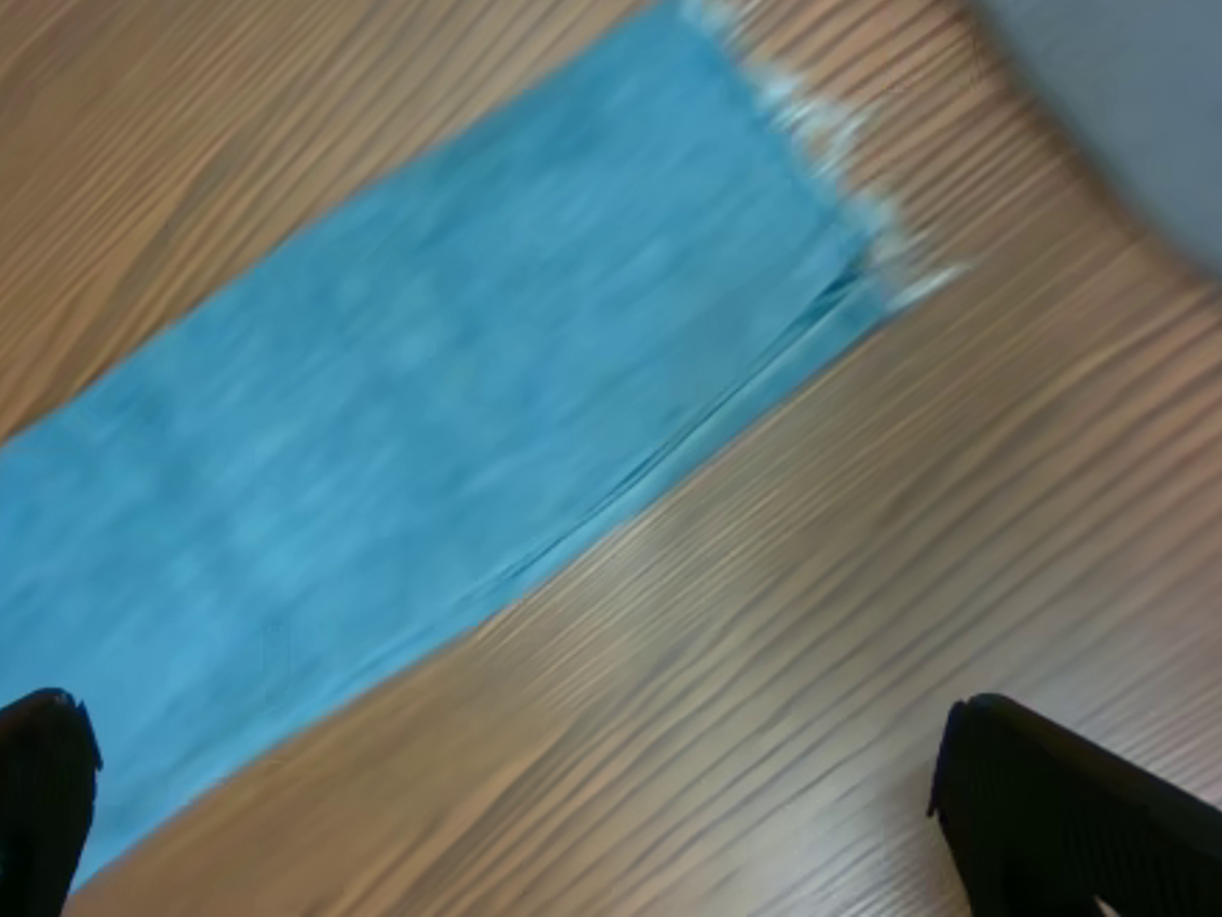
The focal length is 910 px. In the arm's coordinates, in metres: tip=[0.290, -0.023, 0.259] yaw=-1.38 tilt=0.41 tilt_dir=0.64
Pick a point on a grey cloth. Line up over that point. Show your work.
Grey cloth: at (1209, 26)
Going straight down, the gripper lands at: (645, 459)
Gap right in the image: about 0.178 m
Gap up in the image: about 0.147 m
Image right, in the arm's axes = (cos(yaw), sin(yaw)) = (cos(-1.38), sin(-1.38)) = (0.190, -0.982)
Image up, in the arm's axes = (-sin(yaw), cos(yaw)) = (0.982, 0.190)
Move = gap right * image right + gap up * image up = 0.178 * (0.190, -0.982) + 0.147 * (0.982, 0.190) = (0.178, -0.147) m
Target = tip + move = (0.290, -0.023) + (0.178, -0.147) = (0.468, -0.170) m
Length of the move = sqrt(0.178^2 + (-0.147)^2) = 0.231 m
Lined up before moving (within 0.02 m)? 0.231 >= 0.02, so no
